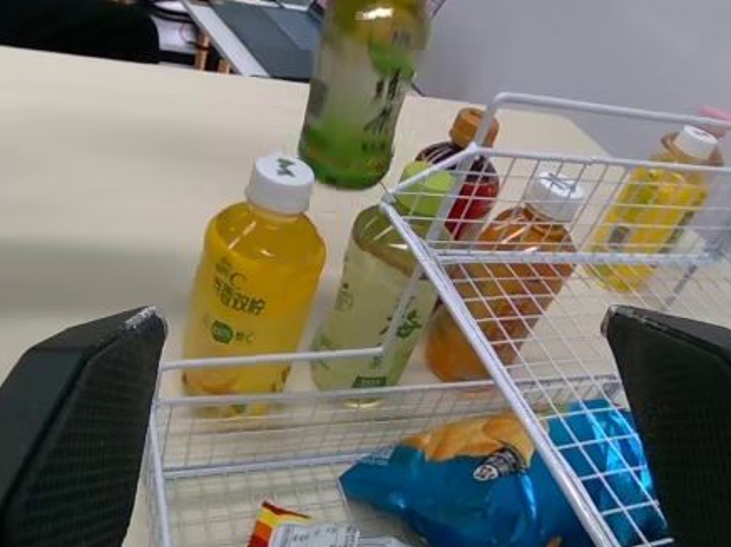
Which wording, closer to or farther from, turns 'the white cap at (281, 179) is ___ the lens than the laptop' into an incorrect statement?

Farther from.

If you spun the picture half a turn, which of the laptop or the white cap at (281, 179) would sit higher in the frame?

The white cap.

